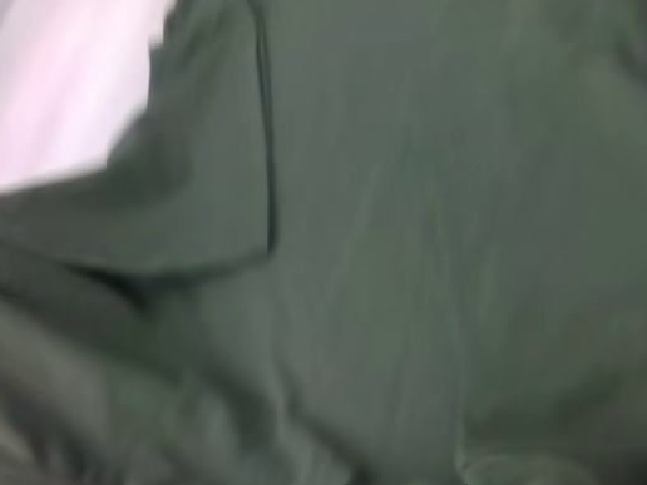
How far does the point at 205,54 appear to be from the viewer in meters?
0.50

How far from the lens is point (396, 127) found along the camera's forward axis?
367mm

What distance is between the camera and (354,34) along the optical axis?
411mm

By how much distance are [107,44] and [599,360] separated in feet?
1.68

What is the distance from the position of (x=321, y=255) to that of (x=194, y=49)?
0.21 metres

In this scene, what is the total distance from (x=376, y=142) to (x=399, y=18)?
69mm

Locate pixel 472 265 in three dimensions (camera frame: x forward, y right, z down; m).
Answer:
(0.309, 0.061, 0.009)

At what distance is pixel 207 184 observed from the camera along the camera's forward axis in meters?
0.45

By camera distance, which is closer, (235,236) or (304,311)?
(304,311)

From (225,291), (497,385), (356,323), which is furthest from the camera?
(225,291)

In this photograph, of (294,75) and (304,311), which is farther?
(294,75)

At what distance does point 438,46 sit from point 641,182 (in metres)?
0.13

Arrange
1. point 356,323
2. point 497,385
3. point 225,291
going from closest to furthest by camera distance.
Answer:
point 497,385, point 356,323, point 225,291

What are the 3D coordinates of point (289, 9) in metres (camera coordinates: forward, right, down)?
(0.459, -0.020, -0.138)

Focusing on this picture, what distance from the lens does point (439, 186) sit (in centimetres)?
33.6

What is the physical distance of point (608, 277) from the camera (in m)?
0.27

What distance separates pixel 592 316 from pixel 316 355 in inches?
5.22

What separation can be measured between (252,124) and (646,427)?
0.28 meters

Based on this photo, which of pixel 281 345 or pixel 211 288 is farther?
pixel 211 288

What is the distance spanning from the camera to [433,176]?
13.40 inches

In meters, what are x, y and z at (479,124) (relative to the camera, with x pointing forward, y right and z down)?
(0.333, 0.068, -0.052)

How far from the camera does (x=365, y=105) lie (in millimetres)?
387

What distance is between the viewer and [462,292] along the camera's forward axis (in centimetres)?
30.7
